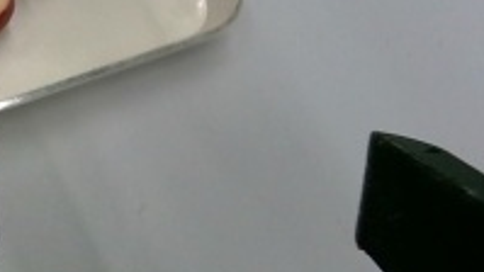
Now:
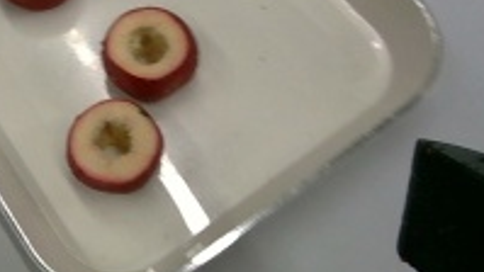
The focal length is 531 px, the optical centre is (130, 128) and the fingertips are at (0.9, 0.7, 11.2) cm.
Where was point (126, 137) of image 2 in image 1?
out of view
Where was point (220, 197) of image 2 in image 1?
[49, 71]
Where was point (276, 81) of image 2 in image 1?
out of view
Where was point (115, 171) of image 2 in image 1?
out of view
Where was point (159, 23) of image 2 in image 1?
out of view
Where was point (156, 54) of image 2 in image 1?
out of view
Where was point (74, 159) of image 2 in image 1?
out of view
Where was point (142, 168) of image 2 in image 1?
out of view
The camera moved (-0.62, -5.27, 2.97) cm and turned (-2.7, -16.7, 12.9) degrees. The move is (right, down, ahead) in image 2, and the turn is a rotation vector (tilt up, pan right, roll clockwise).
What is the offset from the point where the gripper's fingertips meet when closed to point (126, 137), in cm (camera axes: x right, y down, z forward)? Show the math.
In image 1: out of view, so can't triangulate
Depth by eye ≈ 16.2 cm
Right of the camera = (x - centre x) × depth / focal length = (126 - 130) × 16.2 / 531 = -0.1 cm
Down from the camera = (y - centre y) × depth / focal length = (137 - 128) × 16.2 / 531 = 0.3 cm
Offset = (right, down, depth) - fingertips = (-0.1, 0.3, 16.2) - (0.9, 0.7, 11.2) = (-1.0, -0.4, 5.0) cm
Between the fingers? no
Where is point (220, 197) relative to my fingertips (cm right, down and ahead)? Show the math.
In image 1: (49, 71)
Lens distortion: small
Without the rotation = (49, 71) rotated by (2.7, 16.7, -12.9) degrees = (190, 48)
Parallax in y = 48 - 197 = -149 px
Pixels from centre = 48 - 128 = -80 px
Depth = (focal length × move down - pixels from centre × move ahead) / parallax = (531 × (-5.27) - (-80) × 2.97) / (-149) = (-2798.37 - (-237.6)) / (-149) = -2560.77 / (-149) = 17.2 cm
Right of the camera = (x - centre x) × depth / focal length = (220 - 130) × 17.2 / 531 = 2.9 cm
Down from the camera = (y - centre y) × depth / focal length = (197 - 128) × 17.2 / 531 = 2.2 cm
Offset = (right, down, depth) - fingertips = (2.9, 2.2, 17.2) - (0.9, 0.7, 11.2) = (2.0, 1.5, 6.0) cm
Between the fingers? no
